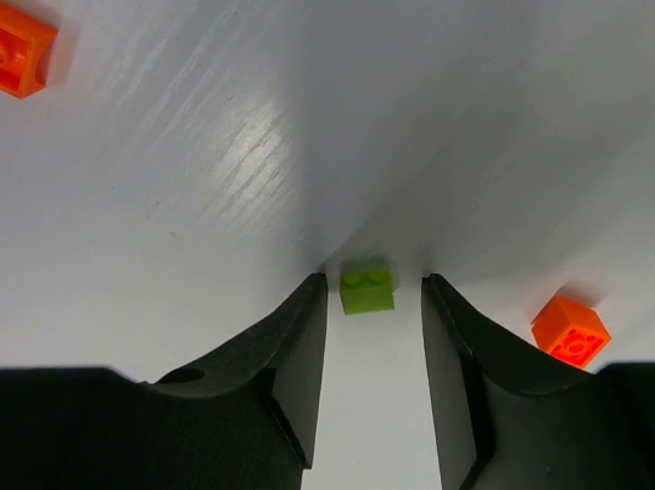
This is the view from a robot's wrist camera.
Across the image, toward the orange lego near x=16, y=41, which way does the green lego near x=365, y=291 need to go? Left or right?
left
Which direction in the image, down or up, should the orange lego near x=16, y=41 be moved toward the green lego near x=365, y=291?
down
